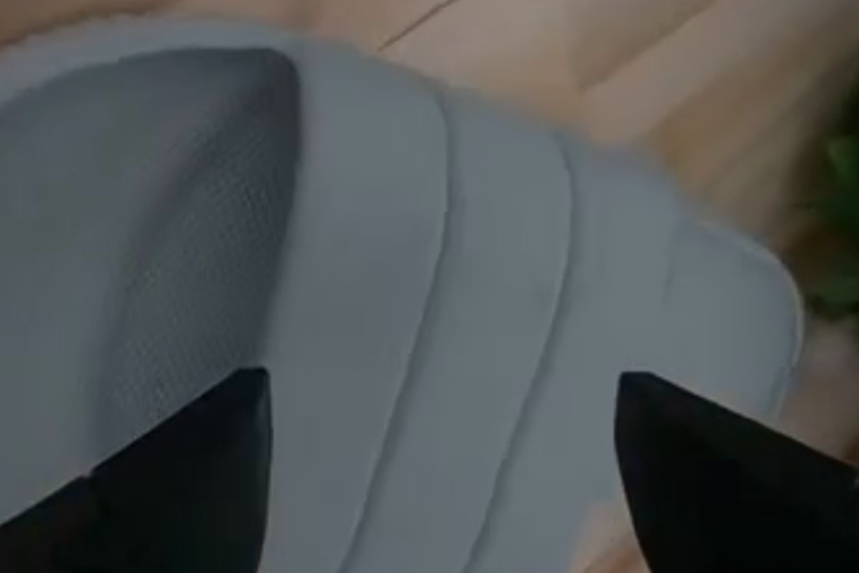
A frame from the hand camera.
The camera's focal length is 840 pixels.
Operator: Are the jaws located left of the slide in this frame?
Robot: no
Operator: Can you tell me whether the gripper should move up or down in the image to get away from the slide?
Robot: down
